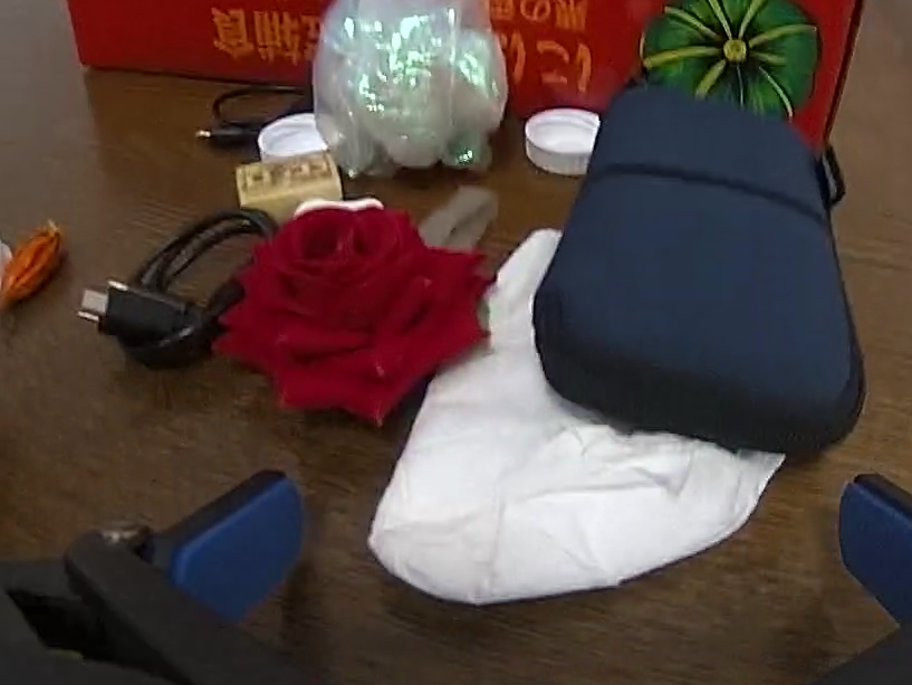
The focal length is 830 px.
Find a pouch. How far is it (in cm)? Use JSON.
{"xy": [701, 283], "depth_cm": 18.0}
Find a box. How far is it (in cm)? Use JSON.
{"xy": [549, 13], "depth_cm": 26.6}
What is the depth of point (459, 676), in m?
0.138
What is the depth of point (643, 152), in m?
0.224
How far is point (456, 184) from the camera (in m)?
0.262
